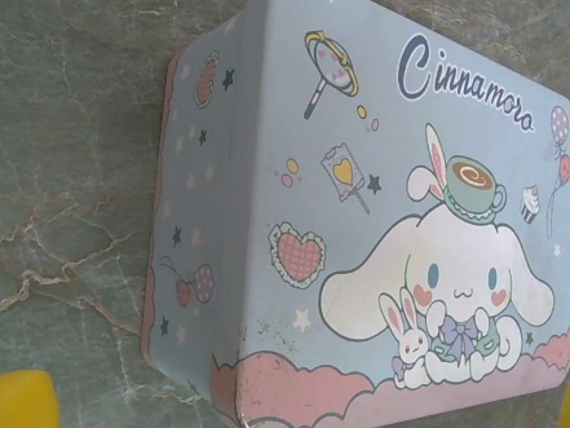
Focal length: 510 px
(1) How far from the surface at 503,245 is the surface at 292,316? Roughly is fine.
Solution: Roughly 4 inches.
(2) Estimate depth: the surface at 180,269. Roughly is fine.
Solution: Roughly 6 inches.
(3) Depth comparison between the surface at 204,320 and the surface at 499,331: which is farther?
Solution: The surface at 499,331.
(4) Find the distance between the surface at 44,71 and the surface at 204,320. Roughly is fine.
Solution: Roughly 4 inches.
